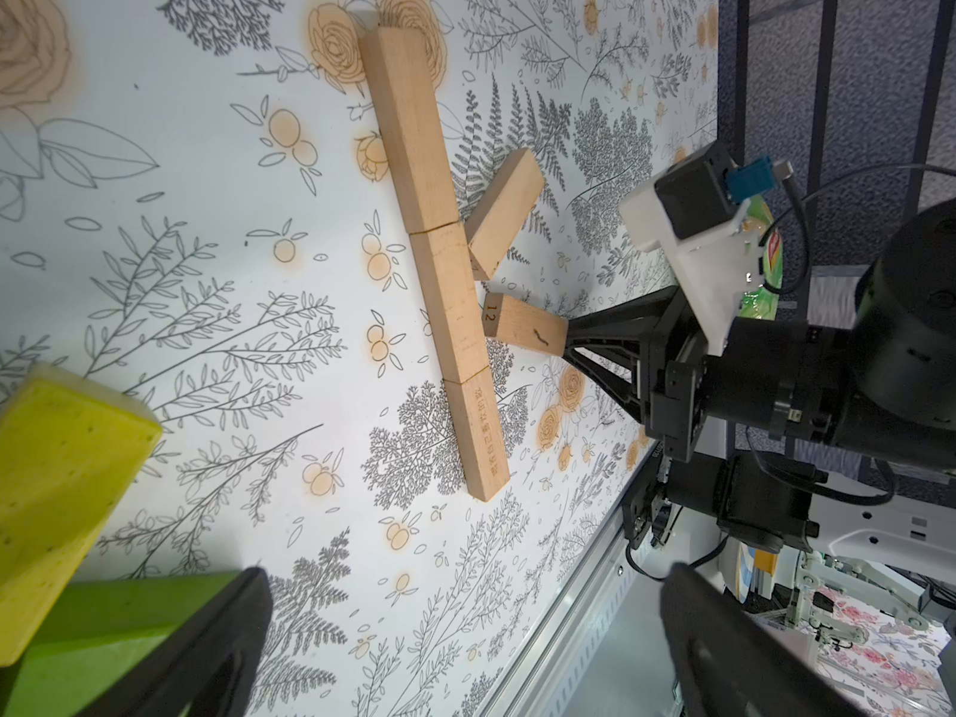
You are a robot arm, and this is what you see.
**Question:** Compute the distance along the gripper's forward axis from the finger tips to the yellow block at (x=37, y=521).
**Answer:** 0.6 centimetres.

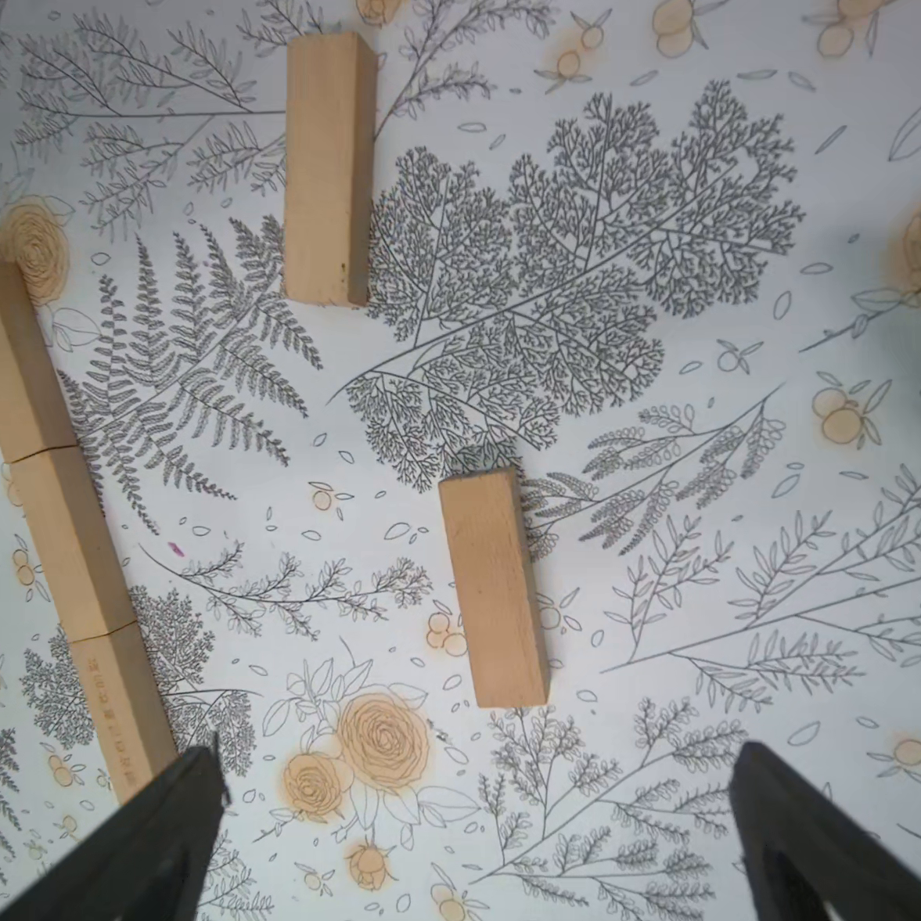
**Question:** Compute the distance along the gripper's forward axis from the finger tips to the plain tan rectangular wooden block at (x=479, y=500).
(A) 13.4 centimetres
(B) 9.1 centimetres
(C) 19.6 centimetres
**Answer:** B

